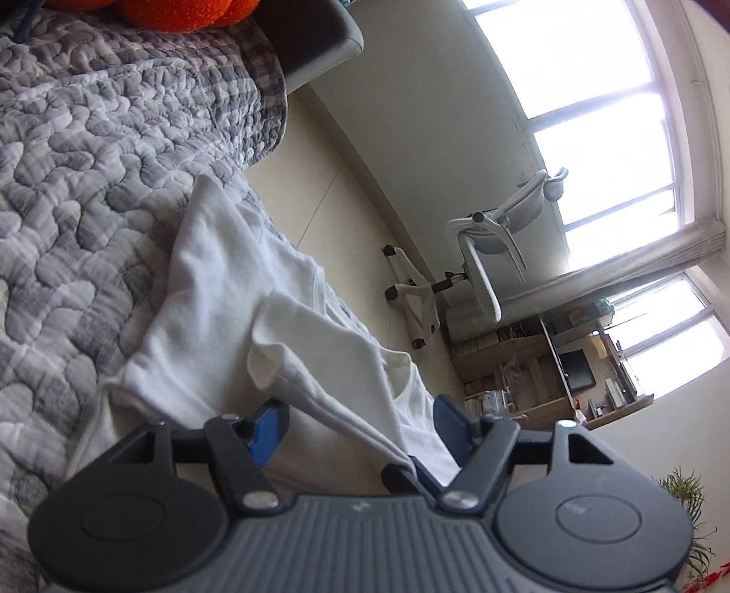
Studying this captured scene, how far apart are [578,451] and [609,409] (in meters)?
2.33

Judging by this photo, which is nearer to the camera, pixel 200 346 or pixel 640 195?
pixel 200 346

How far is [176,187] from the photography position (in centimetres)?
15.6

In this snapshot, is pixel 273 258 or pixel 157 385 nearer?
pixel 157 385

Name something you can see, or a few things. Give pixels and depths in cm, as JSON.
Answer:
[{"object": "white shirt", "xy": [219, 274], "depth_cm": 15.0}]

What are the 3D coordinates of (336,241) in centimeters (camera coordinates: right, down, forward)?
(-9.6, -32.6, 136.6)

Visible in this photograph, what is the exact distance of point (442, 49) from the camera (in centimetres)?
136.0

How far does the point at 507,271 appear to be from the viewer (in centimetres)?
219.1

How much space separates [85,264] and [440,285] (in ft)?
5.90

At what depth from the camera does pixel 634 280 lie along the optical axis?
6.329ft

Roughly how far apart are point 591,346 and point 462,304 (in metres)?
1.08

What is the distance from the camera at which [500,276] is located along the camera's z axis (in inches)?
87.49

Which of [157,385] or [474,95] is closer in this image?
[157,385]

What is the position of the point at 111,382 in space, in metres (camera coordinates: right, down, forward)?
(-0.085, 0.021, 0.092)

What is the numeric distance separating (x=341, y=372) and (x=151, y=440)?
0.354ft

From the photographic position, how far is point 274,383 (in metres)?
0.13

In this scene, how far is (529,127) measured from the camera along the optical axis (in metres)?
1.59

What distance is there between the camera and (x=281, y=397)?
0.14 meters
